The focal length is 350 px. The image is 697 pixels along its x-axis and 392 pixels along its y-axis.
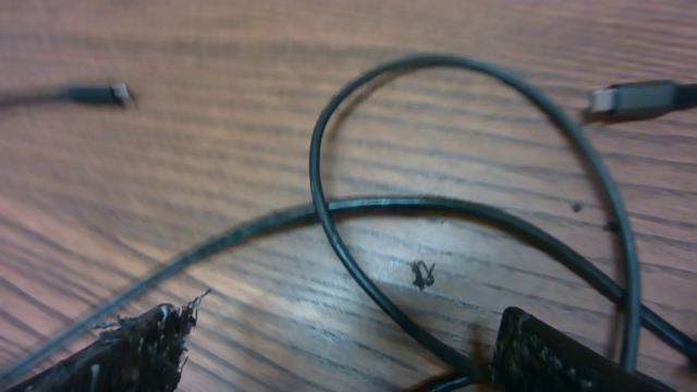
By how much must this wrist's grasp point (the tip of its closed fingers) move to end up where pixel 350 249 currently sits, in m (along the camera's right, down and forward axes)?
(0.002, -0.013, 0.041)

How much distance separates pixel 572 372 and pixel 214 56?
183 mm

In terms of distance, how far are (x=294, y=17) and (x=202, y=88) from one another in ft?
0.188

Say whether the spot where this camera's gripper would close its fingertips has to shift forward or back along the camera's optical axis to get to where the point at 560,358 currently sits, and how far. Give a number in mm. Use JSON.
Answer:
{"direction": "back", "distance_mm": 27}

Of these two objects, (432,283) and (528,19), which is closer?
(432,283)

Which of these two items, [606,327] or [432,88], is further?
[432,88]

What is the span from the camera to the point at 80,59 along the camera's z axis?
0.185m

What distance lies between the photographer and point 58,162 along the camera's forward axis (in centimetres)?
16.6

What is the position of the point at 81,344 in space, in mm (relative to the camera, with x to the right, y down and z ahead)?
(-104, 59, 137)

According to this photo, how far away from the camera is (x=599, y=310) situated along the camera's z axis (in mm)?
118

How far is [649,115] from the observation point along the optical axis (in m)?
0.137

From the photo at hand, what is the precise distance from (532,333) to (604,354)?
0.200ft

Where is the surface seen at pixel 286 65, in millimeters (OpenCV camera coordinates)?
(-28, -60, 166)

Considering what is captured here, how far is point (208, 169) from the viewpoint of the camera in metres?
0.154

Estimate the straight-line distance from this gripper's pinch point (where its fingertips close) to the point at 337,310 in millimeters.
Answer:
35

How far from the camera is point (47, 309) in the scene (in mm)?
144

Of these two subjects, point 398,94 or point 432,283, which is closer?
point 432,283

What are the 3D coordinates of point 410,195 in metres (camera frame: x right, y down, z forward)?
(0.025, 0.001, 0.139)

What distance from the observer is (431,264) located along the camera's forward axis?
5.12 inches

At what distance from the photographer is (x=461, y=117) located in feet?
0.482

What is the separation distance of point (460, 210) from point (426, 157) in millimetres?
25

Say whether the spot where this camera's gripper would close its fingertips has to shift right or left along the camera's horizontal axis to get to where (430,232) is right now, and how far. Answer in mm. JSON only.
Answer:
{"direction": "right", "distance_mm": 32}

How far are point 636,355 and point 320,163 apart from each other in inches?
4.99

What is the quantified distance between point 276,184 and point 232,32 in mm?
87

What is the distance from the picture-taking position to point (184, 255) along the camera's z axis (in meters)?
0.143
